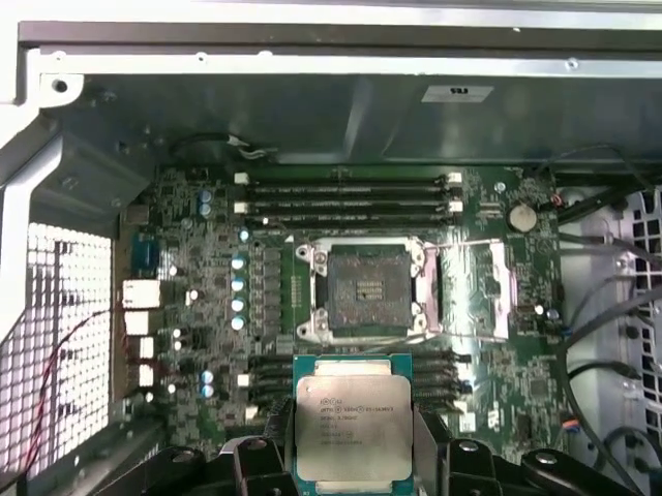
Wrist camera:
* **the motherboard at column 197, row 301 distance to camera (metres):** 0.288
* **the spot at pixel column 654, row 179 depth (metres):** 0.303
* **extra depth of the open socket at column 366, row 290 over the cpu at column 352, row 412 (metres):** 0.141
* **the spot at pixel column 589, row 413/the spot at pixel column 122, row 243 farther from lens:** spot at pixel column 589, row 413
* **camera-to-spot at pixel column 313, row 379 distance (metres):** 0.152
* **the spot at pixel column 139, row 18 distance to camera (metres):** 0.149
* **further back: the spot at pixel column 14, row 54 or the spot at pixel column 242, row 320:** spot at pixel column 242, row 320
